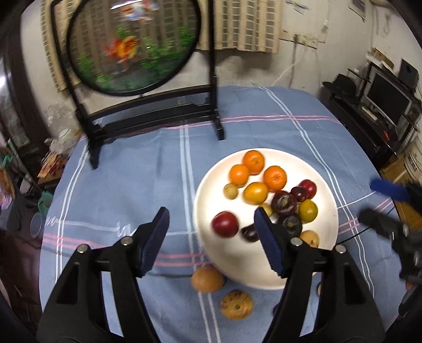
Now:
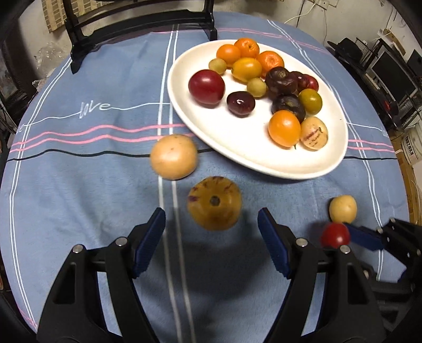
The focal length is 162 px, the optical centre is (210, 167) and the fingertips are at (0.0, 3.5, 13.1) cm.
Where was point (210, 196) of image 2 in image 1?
[234, 305]
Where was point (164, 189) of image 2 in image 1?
[202, 299]
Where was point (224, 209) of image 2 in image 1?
[242, 311]
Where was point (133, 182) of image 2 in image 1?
[181, 295]
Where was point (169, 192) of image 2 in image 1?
[206, 300]
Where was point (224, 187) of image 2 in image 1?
[242, 300]
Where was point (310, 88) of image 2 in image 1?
[308, 198]
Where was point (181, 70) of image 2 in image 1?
[202, 198]
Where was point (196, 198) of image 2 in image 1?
[225, 307]
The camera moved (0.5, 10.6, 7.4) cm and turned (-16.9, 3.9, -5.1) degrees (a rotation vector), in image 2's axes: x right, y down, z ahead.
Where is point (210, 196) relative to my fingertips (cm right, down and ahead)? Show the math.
Match in image 1: (234, 305)
Lens distortion: too large to triangulate
Estimated depth ≈ 12.3 cm
Right of the camera = (x − centre x) × depth / focal length = (210 − 210) × 12.3 / 162 = 0.0 cm
Down from the camera = (y − centre y) × depth / focal length = (196 − 167) × 12.3 / 162 = 2.2 cm
Offset = (right, down, depth) − fingertips = (0.0, 2.2, 12.3) − (0.0, 3.5, 13.1) = (0.0, -1.3, -0.8) cm
Would the fingertips close on that exact spot? maybe
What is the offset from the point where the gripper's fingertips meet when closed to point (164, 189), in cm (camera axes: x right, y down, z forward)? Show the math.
Match in image 1: (202, 299)
Lens distortion: too large to triangulate
Estimated depth ≈ 14.9 cm
Right of the camera ≈ -4.4 cm
Down from the camera ≈ 2.1 cm
Offset = (right, down, depth) − fingertips = (-4.4, 2.1, 14.9) − (0.0, 3.5, 13.1) = (-4.4, -1.4, 1.8) cm
Would the fingertips close on that exact spot? no
